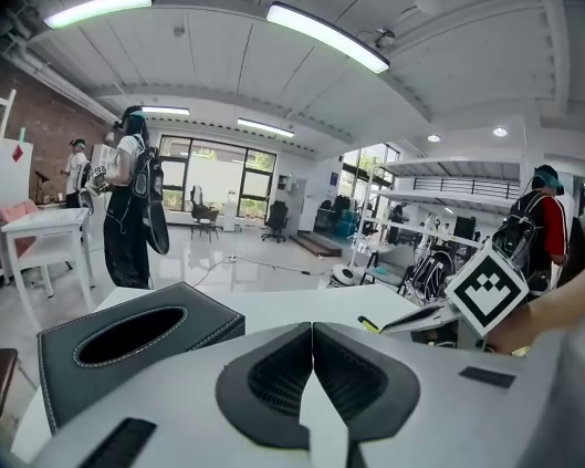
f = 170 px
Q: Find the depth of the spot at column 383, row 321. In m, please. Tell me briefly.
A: The spot at column 383, row 321 sits about 0.35 meters away.
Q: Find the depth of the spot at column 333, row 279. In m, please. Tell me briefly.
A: The spot at column 333, row 279 sits about 2.30 meters away.
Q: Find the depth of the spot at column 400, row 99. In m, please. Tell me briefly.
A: The spot at column 400, row 99 sits about 1.60 meters away.
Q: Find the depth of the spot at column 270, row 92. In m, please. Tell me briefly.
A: The spot at column 270, row 92 sits about 2.43 meters away.
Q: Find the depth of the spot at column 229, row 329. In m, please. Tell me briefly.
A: The spot at column 229, row 329 sits about 0.17 meters away.
